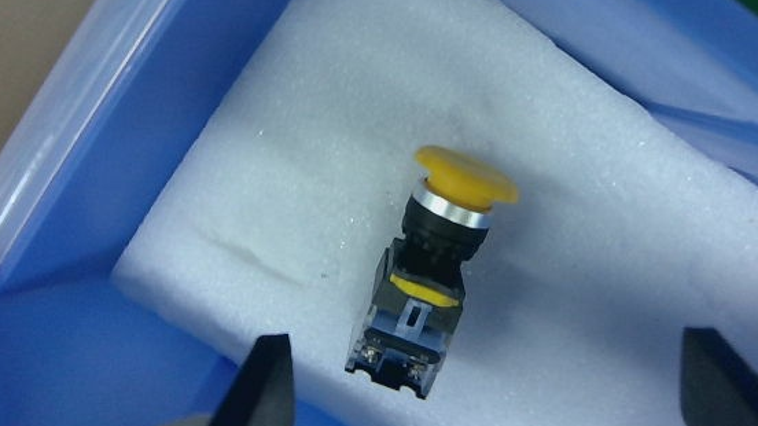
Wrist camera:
**Taking the yellow-capped button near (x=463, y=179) as the fixed target, in which direction, right or left, must the blue bin near (x=88, y=370) travel within the frame?**
Right.

**Say whether the blue bin near (x=88, y=370) appears up or down from the yellow-capped button in the image.**
Down.

